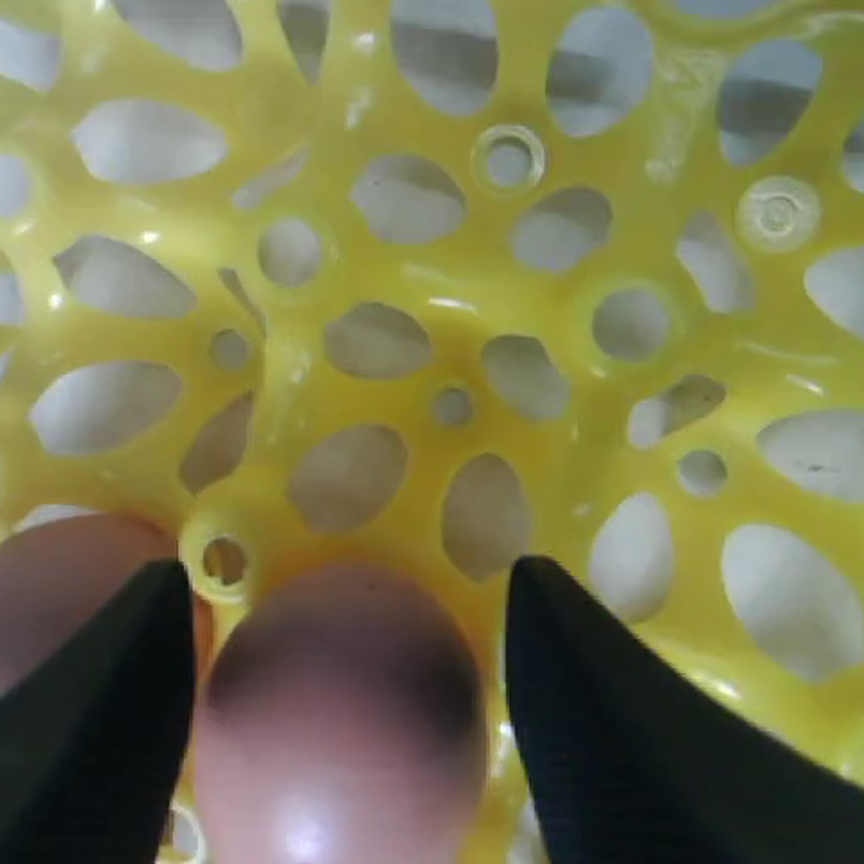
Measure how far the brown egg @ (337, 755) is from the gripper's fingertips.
Approximately 18 millimetres.
